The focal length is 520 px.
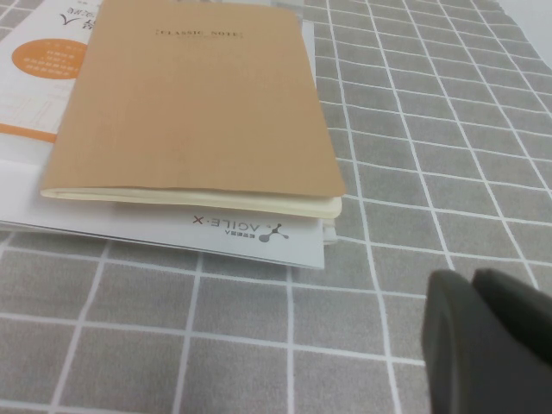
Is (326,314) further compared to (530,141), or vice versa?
(530,141)

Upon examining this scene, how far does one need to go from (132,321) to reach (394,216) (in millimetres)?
172

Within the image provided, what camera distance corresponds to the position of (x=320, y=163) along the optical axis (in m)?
0.266

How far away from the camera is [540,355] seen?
81mm

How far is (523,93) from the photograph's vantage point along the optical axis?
1.599 ft

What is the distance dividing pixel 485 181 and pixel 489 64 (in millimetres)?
209

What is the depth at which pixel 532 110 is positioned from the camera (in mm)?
465

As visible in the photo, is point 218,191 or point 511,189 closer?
point 218,191

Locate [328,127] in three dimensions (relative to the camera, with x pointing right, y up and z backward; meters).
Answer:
(0.044, 0.064, -0.392)

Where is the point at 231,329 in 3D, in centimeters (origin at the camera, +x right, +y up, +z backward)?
(-1.8, -5.5, -24.7)

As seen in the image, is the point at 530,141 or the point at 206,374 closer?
the point at 206,374

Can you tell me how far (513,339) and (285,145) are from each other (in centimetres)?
19.9

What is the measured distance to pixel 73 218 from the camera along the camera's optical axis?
25.2cm

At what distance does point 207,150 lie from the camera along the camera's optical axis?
261 millimetres

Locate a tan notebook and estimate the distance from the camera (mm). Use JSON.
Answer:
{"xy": [194, 103], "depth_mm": 289}

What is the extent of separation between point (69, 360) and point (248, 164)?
11.9 cm

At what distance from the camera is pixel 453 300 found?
9.9 centimetres

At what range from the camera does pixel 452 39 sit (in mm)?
558
